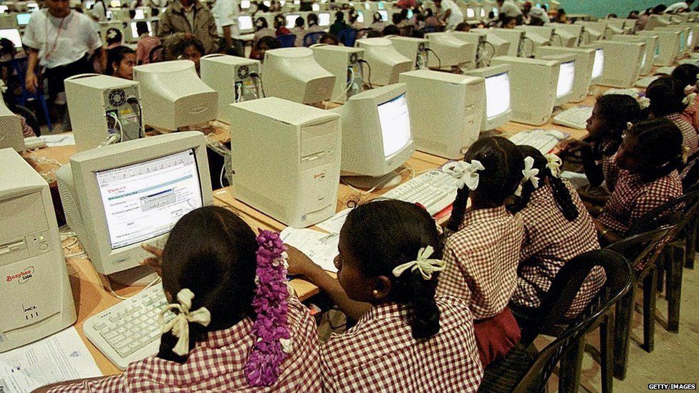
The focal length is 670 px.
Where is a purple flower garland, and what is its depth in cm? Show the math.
Location: (269, 312)
Endpoints: (265, 385), (273, 232)
Apparent span = sqrt((273 - 265)**2 + (385 - 232)**2) = 153 px
True span ~ 30.2 cm
Distance from the camera = focal length * true span / apparent span = 670 * 30.2 / 153 = 132.2 cm
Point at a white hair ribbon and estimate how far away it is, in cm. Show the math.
Location: (182, 320)
Endpoints: (175, 352), (190, 290)
Apparent span = sqrt((190 - 175)**2 + (352 - 290)**2) = 64 px
True span ~ 11.5 cm
Distance from the camera = focal length * true span / apparent span = 670 * 11.5 / 64 = 120.4 cm
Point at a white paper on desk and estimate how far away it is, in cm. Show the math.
Location: (314, 245)
Endpoints: (283, 230), (334, 256)
Apparent span = sqrt((334 - 283)**2 + (256 - 230)**2) = 57 px
True span ~ 17.1 cm
Distance from the camera = focal length * true span / apparent span = 670 * 17.1 / 57 = 201.0 cm
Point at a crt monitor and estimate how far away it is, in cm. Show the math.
Location: (133, 197)
Endpoints: (80, 241), (205, 138)
Apparent span = sqrt((205 - 80)**2 + (241 - 138)**2) = 162 px
True span ~ 40.9 cm
Distance from the camera = focal length * true span / apparent span = 670 * 40.9 / 162 = 169.2 cm
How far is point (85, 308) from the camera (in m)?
1.671
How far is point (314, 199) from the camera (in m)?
2.076
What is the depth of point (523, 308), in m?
2.110
